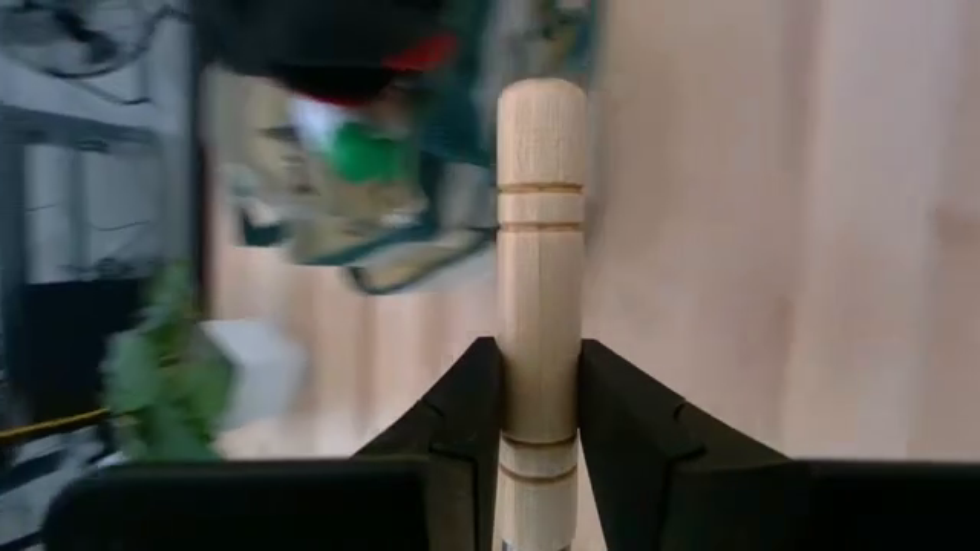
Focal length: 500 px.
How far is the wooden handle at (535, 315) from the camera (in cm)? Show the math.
Real size ≈ 1.5 cm
Endpoints: (499, 315), (581, 315)
Size in the image = 581 - 499 = 82 px
Distance from the camera = focal length · real size / size in the image = 500 · 1.5 / 82 = 9.1 cm
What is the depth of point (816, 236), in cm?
21.8
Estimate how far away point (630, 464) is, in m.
0.070
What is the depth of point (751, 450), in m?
0.060
